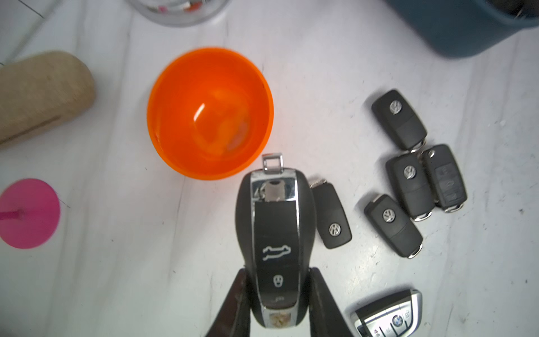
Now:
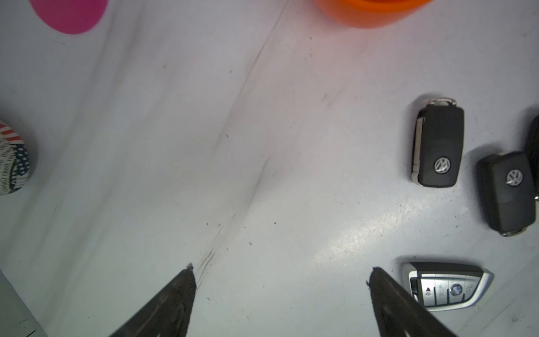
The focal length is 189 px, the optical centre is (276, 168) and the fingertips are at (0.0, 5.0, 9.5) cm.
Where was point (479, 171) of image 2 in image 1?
[368, 217]
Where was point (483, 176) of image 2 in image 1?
[371, 220]
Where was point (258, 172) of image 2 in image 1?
[207, 289]
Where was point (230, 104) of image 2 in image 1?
[169, 247]
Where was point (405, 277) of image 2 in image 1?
[354, 327]
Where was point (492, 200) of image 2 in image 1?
[385, 236]
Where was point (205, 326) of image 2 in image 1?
out of view
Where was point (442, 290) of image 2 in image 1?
[387, 326]
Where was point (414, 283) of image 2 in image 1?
[362, 331]
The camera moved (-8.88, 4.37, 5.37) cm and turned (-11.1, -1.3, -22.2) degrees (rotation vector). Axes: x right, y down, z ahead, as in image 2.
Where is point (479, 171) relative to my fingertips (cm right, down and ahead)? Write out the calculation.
Same point in image 1: (368, 217)
Lens distortion: small
Without the rotation = (368, 217) rotated by (11.1, 1.3, 22.2) degrees = (351, 211)
Shift in x = 351 - 479 = -128 px
Pixels from centre = 351 - 276 = 75 px
Depth = (focal length * move right - pixels from centre * move ahead) / shift = (189 * (-8.88) - 75 * 5.37) / (-128) = (-1678.32 - 402.75) / (-128) = -2081.07 / (-128) = 16.3 cm
Right of the camera = (x - centre x) * depth / focal length = (479 - 276) * 16.3 / 189 = 17.5 cm
Down from the camera = (y - centre y) * depth / focal length = (171 - 168) * 16.3 / 189 = 0.3 cm
Offset = (right, down, depth) - fingertips = (17.5, 0.3, 16.3) - (0.0, 5.0, 9.5) = (17.5, -4.7, 6.8) cm
Would the fingertips close on that exact spot? no
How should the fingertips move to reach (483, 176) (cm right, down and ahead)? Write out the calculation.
Same point in image 1: (371, 220)
Lens distortion: small
Without the rotation = (371, 220) rotated by (11.1, 1.3, 22.2) degrees = (352, 214)
Shift in x = 352 - 483 = -131 px
Pixels from centre = 352 - 276 = 76 px
Depth = (focal length * move right - pixels from centre * move ahead) / shift = (189 * (-8.88) - 76 * 5.37) / (-131) = (-1678.32 - 408.12) / (-131) = -2086.44 / (-131) = 15.9 cm
Right of the camera = (x - centre x) * depth / focal length = (483 - 276) * 15.9 / 189 = 17.4 cm
Down from the camera = (y - centre y) * depth / focal length = (176 - 168) * 15.9 / 189 = 0.7 cm
Offset = (right, down, depth) - fingertips = (17.4, 0.7, 15.9) - (0.0, 5.0, 9.5) = (17.4, -4.3, 6.4) cm
Would the fingertips close on that exact spot? no
